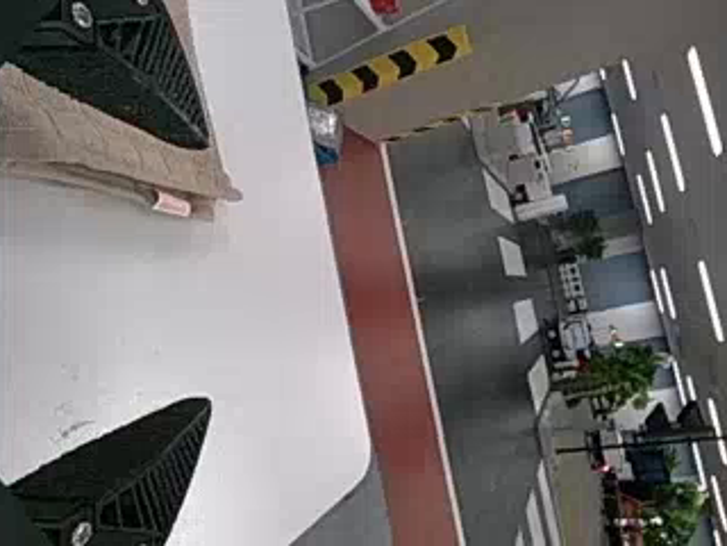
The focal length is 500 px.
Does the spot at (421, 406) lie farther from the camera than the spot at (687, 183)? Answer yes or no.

No.

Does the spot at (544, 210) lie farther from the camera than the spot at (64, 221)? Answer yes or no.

Yes.

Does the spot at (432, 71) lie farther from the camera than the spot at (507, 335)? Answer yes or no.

No.

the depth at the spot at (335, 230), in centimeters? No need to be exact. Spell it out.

Two hundred fifty-one centimetres.

